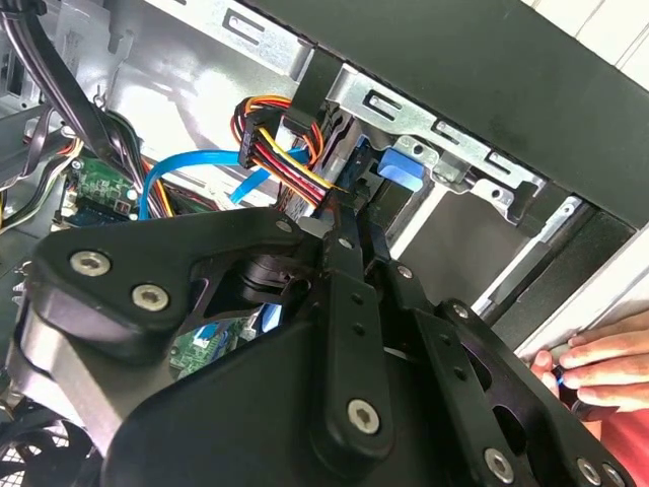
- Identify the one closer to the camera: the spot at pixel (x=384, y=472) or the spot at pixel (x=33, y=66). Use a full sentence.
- Of the spot at pixel (x=384, y=472) and the spot at pixel (x=33, y=66), the one in front from the camera's view is the spot at pixel (x=384, y=472).
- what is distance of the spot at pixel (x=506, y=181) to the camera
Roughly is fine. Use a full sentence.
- The distance from the camera to the spot at pixel (x=506, y=181) is 140mm.
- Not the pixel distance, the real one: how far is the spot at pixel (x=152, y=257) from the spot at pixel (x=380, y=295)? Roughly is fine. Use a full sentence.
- A straight line from the spot at pixel (x=152, y=257) to the spot at pixel (x=380, y=295) would be 70mm long.
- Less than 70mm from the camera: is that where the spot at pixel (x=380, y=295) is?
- no
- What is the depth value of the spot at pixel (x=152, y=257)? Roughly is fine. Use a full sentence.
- The range from the camera to the spot at pixel (x=152, y=257) is 80mm.
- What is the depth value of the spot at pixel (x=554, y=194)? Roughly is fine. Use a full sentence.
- The camera is separated from the spot at pixel (x=554, y=194) by 142mm.
